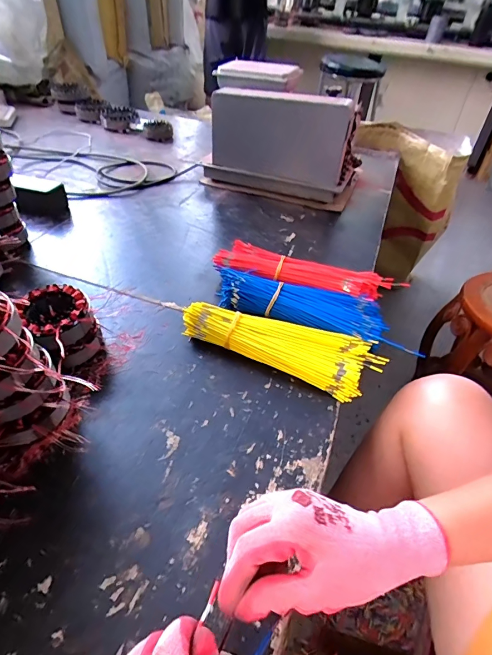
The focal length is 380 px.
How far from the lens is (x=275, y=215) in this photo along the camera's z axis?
0.821 meters

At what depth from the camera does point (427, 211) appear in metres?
1.227

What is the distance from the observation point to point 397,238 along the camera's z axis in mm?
1313

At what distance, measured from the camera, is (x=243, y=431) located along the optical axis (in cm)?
43.0

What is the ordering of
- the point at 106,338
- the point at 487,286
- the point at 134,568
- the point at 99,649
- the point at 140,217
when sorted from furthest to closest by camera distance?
1. the point at 487,286
2. the point at 140,217
3. the point at 106,338
4. the point at 134,568
5. the point at 99,649

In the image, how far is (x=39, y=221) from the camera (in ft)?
2.450

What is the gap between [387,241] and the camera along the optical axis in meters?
1.339

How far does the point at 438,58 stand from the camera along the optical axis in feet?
6.674

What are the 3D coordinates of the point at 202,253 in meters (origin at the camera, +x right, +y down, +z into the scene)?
(-0.080, -0.136, 0.704)

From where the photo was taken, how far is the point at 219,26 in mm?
2092

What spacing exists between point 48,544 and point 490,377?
1295 mm

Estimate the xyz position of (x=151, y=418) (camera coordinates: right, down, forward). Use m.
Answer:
(-0.108, 0.105, 0.438)

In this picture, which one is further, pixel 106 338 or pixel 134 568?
pixel 106 338

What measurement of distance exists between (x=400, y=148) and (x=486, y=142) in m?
1.566

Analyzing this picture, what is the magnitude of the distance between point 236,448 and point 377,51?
2474mm

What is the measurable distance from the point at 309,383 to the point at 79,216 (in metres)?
0.630

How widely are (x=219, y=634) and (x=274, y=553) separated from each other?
0.339 ft

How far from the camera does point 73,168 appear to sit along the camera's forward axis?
946mm

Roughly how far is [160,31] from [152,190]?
1.841 metres

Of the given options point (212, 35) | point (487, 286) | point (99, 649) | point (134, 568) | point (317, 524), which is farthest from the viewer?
point (212, 35)

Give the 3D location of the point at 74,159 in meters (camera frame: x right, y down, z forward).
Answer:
(-0.444, -0.436, 0.987)

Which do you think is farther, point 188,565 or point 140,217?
point 140,217
